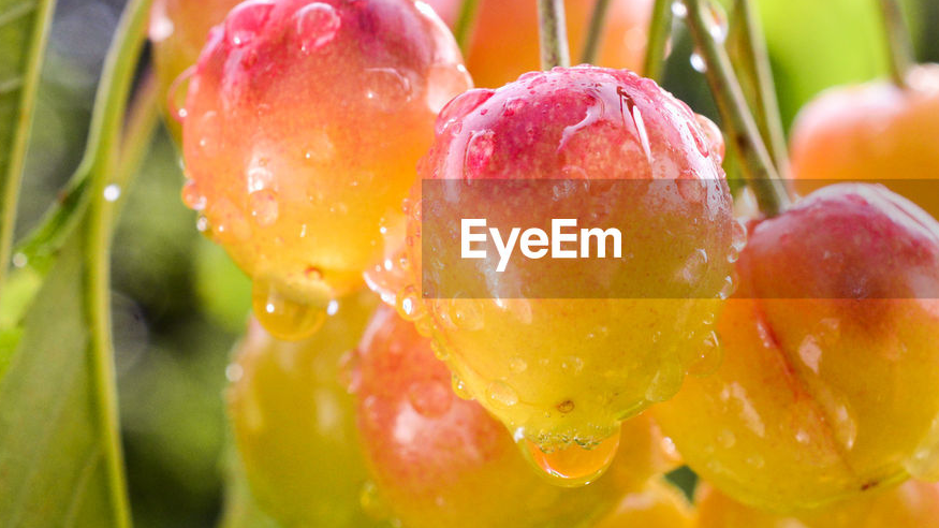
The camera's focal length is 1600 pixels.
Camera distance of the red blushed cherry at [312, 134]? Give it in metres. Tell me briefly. 0.101 meters from the camera.
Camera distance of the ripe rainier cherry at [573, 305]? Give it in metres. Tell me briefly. 0.092 meters from the camera.
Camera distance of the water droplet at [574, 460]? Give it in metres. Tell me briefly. 0.100 meters from the camera.
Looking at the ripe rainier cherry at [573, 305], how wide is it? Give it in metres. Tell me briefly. Probably around 0.023 meters.
